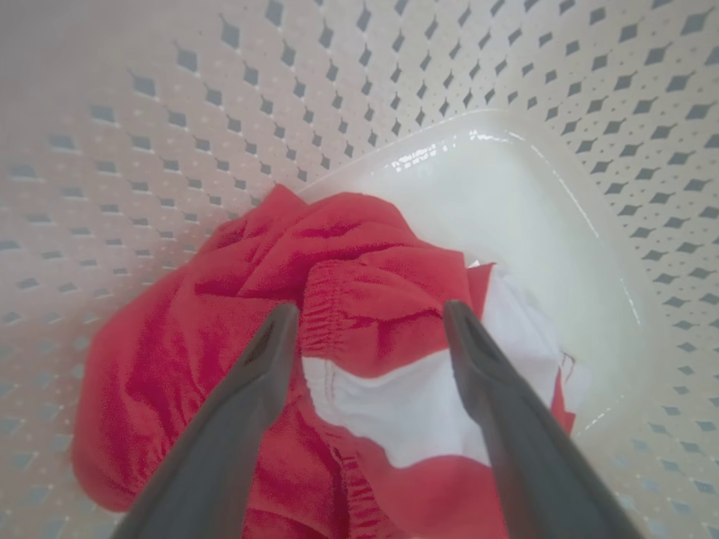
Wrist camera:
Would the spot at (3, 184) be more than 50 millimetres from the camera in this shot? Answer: yep
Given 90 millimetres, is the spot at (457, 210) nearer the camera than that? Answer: nope
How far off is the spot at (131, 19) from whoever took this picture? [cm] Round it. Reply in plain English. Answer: The spot at (131, 19) sits 9 centimetres from the camera.
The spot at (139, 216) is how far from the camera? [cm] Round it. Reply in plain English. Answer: From where the picture was taken, the spot at (139, 216) is about 16 centimetres away.
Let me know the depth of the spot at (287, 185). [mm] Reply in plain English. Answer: From where the picture was taken, the spot at (287, 185) is about 201 millimetres away.
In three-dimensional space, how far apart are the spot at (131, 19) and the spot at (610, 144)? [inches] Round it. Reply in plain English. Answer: From the spot at (131, 19) to the spot at (610, 144) it is 7 inches.
